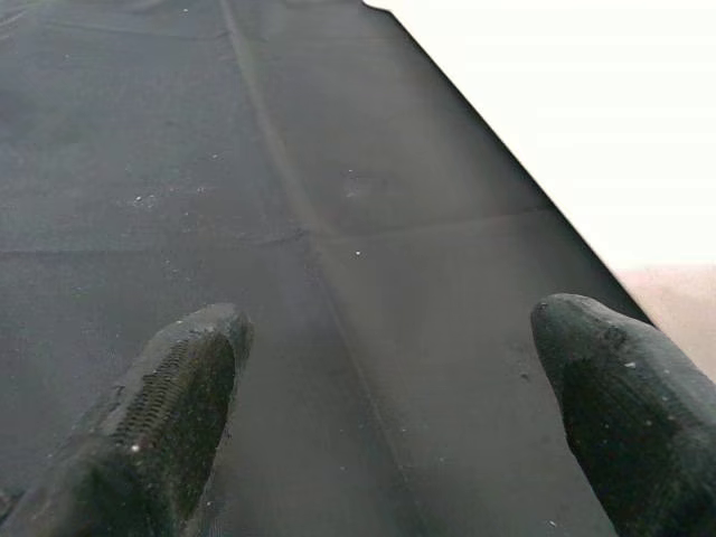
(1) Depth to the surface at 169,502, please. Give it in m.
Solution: about 0.065 m
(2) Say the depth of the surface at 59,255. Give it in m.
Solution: about 0.180 m
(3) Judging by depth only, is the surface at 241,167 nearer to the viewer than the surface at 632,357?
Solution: no
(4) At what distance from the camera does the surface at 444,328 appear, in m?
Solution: about 0.184 m
